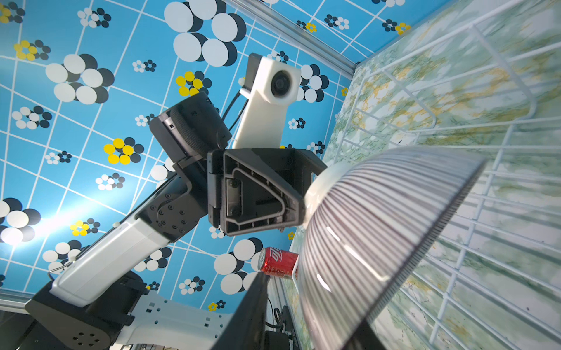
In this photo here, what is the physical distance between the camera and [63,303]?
0.269 m

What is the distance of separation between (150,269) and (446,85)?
0.907 meters

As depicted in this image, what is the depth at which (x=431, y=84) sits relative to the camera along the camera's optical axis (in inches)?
12.63

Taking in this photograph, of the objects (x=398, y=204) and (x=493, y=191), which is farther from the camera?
(x=493, y=191)

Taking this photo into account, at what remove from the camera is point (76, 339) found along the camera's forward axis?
28.0cm

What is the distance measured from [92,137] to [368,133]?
77.9cm

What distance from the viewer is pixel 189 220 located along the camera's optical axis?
0.807 ft

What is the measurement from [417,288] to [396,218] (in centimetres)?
25.9

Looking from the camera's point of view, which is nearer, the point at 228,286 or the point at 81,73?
the point at 81,73

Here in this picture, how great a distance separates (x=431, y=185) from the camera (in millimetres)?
61

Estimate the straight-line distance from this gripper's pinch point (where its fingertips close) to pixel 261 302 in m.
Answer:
0.024

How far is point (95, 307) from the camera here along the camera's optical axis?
291 mm

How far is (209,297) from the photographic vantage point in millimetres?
710

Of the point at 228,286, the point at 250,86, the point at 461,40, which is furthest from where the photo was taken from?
the point at 228,286

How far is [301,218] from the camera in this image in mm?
114

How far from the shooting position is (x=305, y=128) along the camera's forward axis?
0.728 m

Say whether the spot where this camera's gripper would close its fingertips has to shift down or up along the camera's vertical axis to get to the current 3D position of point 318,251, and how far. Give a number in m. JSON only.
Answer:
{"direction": "up", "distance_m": 0.020}

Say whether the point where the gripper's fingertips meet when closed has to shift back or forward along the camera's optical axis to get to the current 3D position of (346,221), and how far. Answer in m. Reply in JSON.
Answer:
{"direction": "back", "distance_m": 0.021}

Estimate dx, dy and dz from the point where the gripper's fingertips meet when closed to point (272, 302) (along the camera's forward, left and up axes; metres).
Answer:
(0.548, 0.078, -0.359)

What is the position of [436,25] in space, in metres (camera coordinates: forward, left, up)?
(0.377, -0.269, 0.262)

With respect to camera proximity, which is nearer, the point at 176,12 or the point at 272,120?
the point at 272,120

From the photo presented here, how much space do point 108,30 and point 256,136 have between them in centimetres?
69.9

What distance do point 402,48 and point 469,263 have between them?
1.443 ft

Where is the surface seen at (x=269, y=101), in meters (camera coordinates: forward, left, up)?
(0.171, 0.023, 0.057)

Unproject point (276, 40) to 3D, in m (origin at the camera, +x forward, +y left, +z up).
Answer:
(0.670, 0.071, 0.416)

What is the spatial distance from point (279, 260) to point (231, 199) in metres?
0.412

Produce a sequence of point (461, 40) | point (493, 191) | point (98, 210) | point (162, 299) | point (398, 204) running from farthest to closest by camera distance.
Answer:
1. point (98, 210)
2. point (162, 299)
3. point (461, 40)
4. point (493, 191)
5. point (398, 204)
